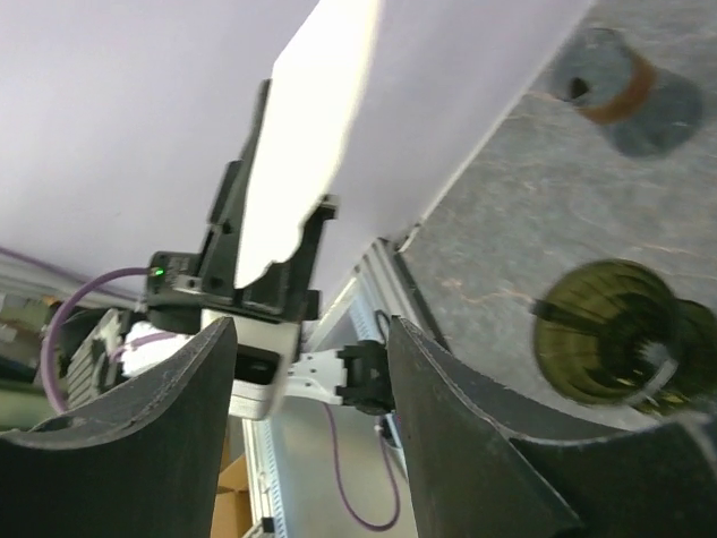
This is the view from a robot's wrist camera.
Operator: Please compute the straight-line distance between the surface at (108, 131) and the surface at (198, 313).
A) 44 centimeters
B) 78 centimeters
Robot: A
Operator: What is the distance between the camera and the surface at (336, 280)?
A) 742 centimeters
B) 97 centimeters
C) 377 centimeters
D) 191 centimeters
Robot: B
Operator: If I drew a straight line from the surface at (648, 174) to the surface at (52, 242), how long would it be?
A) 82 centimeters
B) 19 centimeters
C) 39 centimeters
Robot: A
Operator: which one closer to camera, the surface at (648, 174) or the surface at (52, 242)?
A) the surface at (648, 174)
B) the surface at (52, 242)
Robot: A
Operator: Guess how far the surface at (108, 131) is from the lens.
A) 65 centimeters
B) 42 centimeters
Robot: A
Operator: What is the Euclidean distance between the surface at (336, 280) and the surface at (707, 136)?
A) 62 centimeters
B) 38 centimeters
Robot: A
